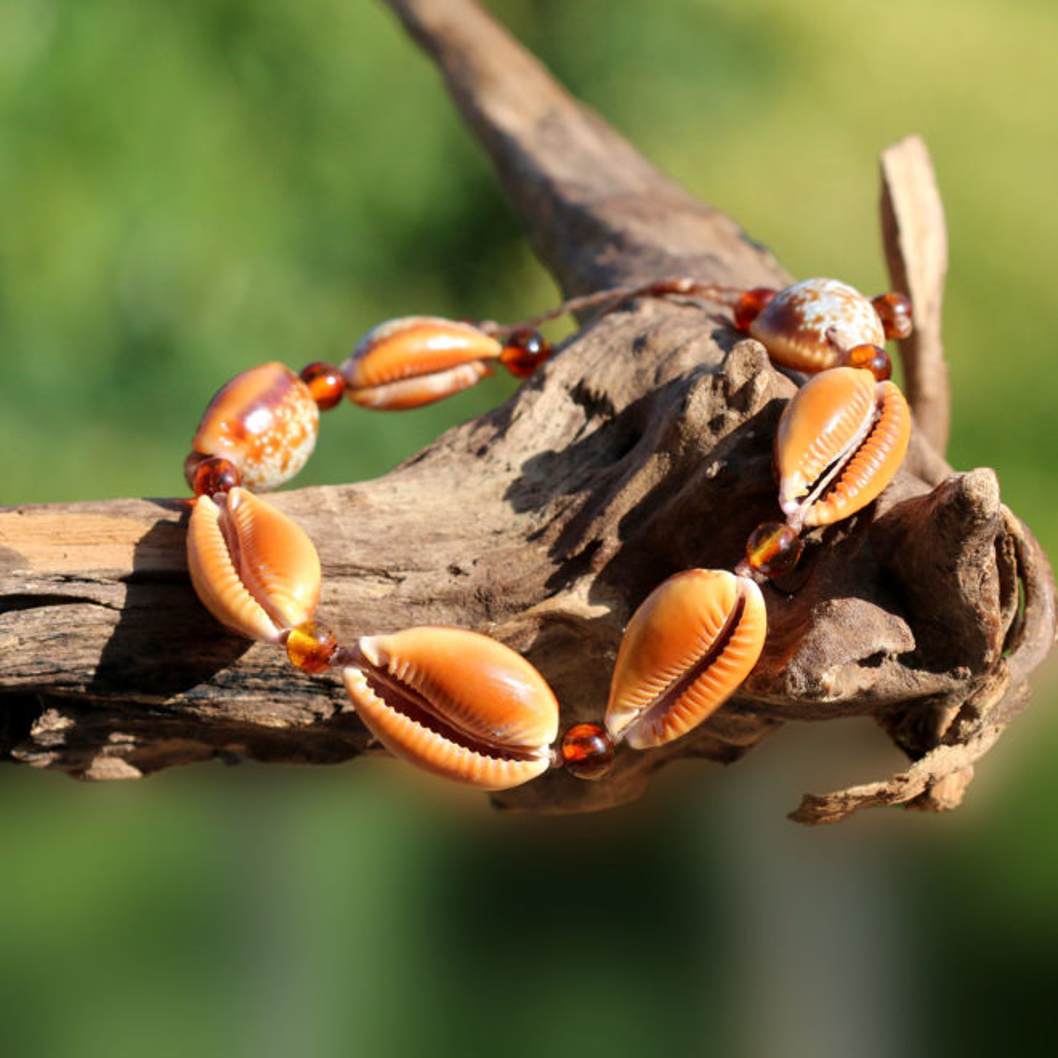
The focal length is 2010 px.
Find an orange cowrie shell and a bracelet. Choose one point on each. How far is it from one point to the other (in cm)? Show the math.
Orange cowrie shell: pixel (456, 704), depth ≈ 20.7 cm
Bracelet: pixel (467, 669), depth ≈ 20.7 cm
Offset across the image ≈ 0.4 cm
Depth offset = 20.7 - 20.7 = 0.0 cm
Straight-line distance = sqrt(offset across the image^2 + depth offset^2) = sqrt(0.4^2 + 0.0^2) = 0.4 cm
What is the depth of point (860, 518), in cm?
21.5
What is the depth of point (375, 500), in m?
0.233
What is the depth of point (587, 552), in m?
0.222
